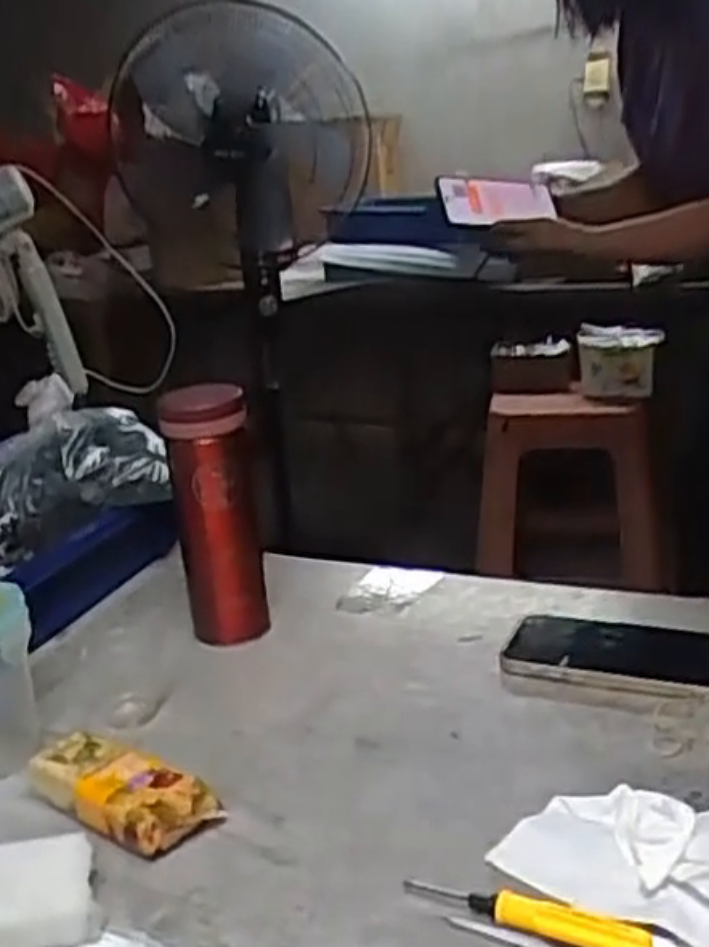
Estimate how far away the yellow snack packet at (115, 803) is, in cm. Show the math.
Opposite edges: (43, 747), (196, 831)
Physical span ≈ 10.0 cm
Apparent span = √((196 − 43)² + (831 − 747)²) = 175 px
Focal length ≈ 1050 px
Distance = focal length × physical span ÷ apparent span = 1050 × 10.0 ÷ 175 = 60.0 cm
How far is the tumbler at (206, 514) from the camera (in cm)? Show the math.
Opposite edges: (197, 384), (240, 643)
Physical span ≈ 19.5 cm
Apparent span = √((240 − 197)² + (643 − 384)²) = 263 px
Distance = focal length × physical span ÷ apparent span = 1050 × 19.5 ÷ 263 = 77.9 cm
